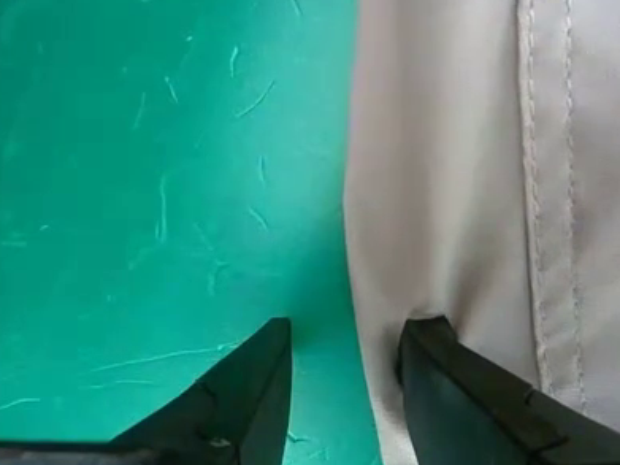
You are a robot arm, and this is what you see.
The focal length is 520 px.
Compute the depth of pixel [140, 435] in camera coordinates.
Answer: about 5.9 cm
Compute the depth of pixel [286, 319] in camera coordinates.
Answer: about 10.5 cm
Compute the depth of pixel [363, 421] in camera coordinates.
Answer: about 11.2 cm
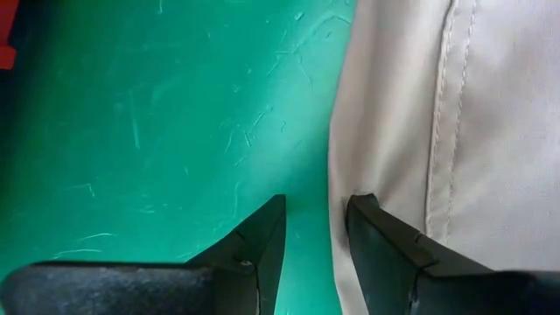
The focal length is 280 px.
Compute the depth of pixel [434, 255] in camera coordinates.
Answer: about 6.2 cm
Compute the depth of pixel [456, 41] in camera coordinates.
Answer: about 8.6 cm
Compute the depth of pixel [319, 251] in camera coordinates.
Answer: about 9.8 cm
